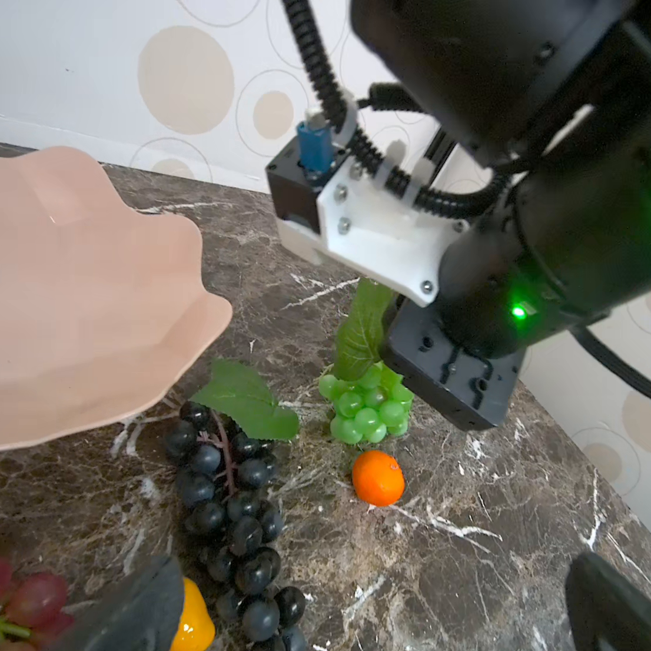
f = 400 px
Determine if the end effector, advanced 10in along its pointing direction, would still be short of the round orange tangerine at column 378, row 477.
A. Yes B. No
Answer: B. No
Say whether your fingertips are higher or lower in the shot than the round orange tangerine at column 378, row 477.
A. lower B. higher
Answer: A. lower
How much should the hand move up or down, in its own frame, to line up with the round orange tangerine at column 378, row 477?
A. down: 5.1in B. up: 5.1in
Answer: A. down: 5.1in
